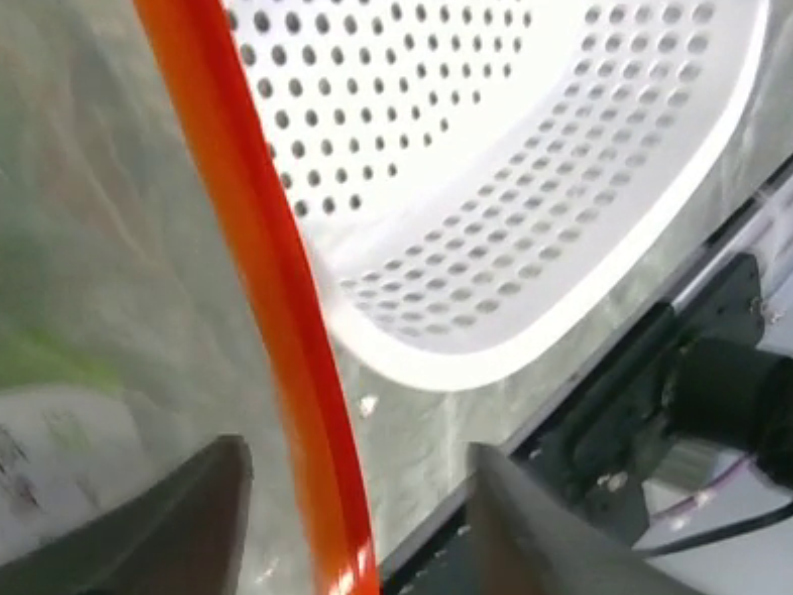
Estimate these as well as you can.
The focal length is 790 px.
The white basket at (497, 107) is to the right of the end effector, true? yes
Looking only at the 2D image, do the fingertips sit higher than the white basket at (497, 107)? no
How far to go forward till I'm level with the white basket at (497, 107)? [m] 0.217 metres
